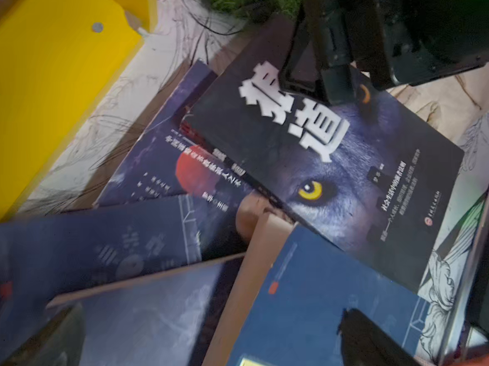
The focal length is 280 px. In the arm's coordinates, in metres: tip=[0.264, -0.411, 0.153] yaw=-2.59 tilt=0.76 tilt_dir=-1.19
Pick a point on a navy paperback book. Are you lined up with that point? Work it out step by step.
Navy paperback book: pixel (357, 168)
Going straight down, the gripper lands at: (191, 289)
Error right in the picture ≈ 0.138 m
Error up in the picture ≈ 0.084 m
Picture right, in the arm's axes = (cos(yaw), sin(yaw)) = (cos(-2.59), sin(-2.59)) = (-0.852, -0.524)
Picture up, in the arm's axes = (-sin(yaw), cos(yaw)) = (0.524, -0.852)
Move = error right × picture right + error up × picture up = 0.138 × (-0.852, -0.524) + 0.084 × (0.524, -0.852) = (-0.074, -0.144) m
Target = tip + move = (0.264, -0.411) + (-0.074, -0.144) = (0.190, -0.555) m
Distance to move = √((-0.074)² + (-0.144)²) = 0.162 m
Lined up (within 0.02 m)? 0.162 ≥ 0.02, so no
